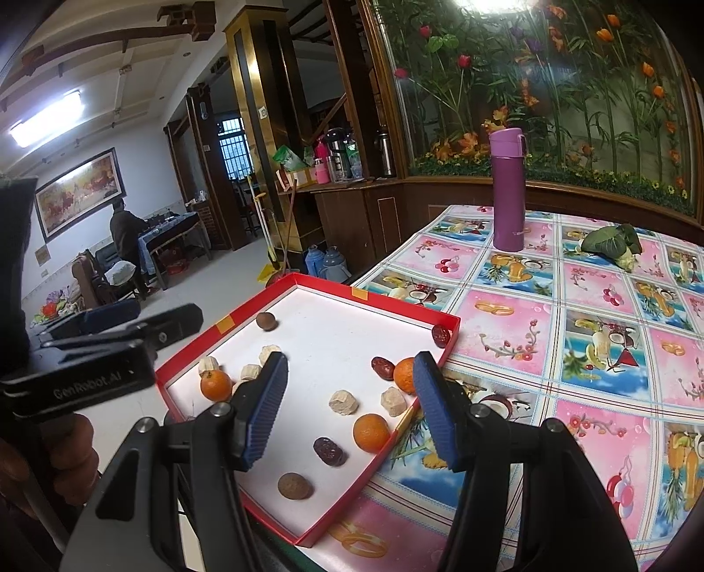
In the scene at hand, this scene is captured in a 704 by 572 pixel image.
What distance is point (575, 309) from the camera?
26.3 cm

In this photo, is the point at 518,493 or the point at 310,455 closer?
the point at 518,493

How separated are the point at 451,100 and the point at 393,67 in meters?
0.395

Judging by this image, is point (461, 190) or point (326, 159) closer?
point (461, 190)

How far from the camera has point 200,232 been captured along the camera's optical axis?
3242 millimetres

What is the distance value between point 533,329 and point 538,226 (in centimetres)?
33.8

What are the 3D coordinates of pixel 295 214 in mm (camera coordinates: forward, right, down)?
(2066, -420, -600)

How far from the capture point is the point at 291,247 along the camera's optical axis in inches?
88.98

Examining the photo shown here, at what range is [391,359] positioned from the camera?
27.1 centimetres

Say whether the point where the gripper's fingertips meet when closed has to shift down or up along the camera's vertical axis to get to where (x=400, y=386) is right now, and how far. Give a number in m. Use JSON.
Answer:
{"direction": "down", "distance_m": 0.048}

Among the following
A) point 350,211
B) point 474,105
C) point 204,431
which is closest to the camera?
point 204,431

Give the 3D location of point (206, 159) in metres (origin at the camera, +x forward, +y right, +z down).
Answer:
(2.828, -1.818, -1.676)

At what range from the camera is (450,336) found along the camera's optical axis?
0.272m

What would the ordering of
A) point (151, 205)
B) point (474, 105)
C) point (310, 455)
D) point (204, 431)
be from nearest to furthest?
1. point (204, 431)
2. point (310, 455)
3. point (474, 105)
4. point (151, 205)

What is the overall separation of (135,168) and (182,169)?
0.879 m

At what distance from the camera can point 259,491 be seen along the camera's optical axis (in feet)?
0.533

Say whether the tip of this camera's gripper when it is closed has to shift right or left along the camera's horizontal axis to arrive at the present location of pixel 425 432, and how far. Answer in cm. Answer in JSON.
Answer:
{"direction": "right", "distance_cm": 6.3}

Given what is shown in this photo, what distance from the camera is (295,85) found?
1.749m

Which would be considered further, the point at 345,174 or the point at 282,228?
the point at 282,228

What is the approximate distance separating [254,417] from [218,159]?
3774 millimetres

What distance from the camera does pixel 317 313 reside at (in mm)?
359

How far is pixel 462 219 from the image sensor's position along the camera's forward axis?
0.592 metres

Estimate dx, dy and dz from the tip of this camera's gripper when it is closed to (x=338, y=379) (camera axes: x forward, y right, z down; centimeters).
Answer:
(12.8, -1.1, 5.1)

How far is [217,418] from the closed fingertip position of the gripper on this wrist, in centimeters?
7.2

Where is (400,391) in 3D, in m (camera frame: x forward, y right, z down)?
(0.235, 0.048, 0.093)

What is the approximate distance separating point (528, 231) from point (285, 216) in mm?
1936

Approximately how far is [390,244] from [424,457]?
153.7 cm
